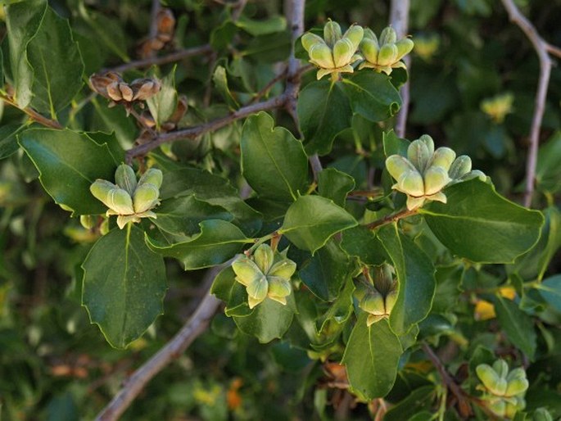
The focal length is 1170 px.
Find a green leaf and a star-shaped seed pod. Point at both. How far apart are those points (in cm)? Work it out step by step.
Green leaf: at (482, 224), depth ≈ 39.9 cm
Star-shaped seed pod: at (129, 194), depth ≈ 41.1 cm
Difference across the image ≈ 12.3 cm
Depth difference = 41.1 - 39.9 = 1.2 cm
Distance = √(difference across the image² + depth difference²) = √(12.3² + 1.2²) = 12.4 cm
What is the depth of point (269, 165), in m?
0.434
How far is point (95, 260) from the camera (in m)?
0.426
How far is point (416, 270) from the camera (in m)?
0.408
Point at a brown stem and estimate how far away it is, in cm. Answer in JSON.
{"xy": [391, 218], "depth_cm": 41.1}
